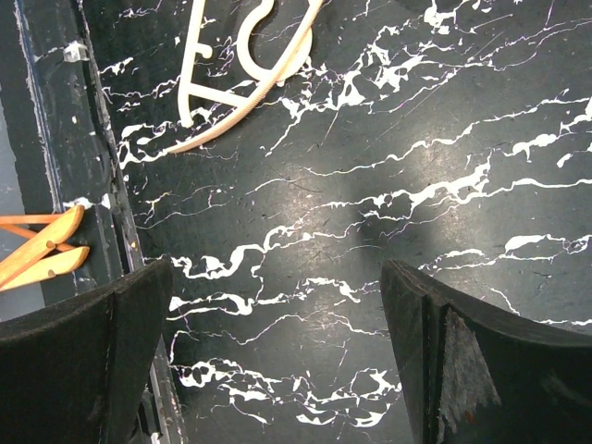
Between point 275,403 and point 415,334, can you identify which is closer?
point 415,334

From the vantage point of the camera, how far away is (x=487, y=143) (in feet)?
0.89

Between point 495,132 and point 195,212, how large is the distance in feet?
0.86

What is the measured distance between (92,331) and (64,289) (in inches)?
14.99

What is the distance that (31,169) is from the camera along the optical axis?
0.40m

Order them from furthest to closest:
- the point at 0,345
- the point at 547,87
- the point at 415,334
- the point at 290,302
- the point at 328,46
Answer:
the point at 290,302 → the point at 328,46 → the point at 547,87 → the point at 415,334 → the point at 0,345

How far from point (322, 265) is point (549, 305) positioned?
0.17m

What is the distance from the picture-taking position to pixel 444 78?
0.905ft

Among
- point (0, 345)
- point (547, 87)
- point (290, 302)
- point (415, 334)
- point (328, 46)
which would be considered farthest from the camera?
point (290, 302)

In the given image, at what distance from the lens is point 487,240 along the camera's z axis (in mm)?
277

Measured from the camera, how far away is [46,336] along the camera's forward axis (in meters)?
0.07

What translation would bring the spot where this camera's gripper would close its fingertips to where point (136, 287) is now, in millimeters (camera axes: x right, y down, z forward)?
(-42, 3, -36)

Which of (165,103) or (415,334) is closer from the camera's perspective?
(415,334)

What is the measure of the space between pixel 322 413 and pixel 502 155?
0.27 meters

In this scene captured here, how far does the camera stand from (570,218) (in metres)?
0.26

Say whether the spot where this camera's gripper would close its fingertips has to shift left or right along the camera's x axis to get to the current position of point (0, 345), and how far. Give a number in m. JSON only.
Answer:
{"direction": "left", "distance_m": 0.043}

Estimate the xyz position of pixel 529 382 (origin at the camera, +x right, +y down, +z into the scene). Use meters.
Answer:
(0.038, 0.025, 0.058)

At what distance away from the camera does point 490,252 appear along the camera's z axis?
0.28 metres

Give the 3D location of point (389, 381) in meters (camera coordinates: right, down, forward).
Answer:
(0.079, 0.133, 0.308)

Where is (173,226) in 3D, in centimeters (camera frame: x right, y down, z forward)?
(-12.1, 0.1, 35.7)

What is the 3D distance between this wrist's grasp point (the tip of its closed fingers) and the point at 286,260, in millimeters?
177

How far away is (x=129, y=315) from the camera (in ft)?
0.36

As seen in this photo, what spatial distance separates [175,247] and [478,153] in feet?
0.93

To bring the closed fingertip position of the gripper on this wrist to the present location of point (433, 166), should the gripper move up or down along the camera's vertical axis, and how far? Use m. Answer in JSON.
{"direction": "up", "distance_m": 0.063}

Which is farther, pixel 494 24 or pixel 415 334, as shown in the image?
pixel 494 24

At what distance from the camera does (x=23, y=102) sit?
1.313 ft

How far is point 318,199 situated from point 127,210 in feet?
0.67
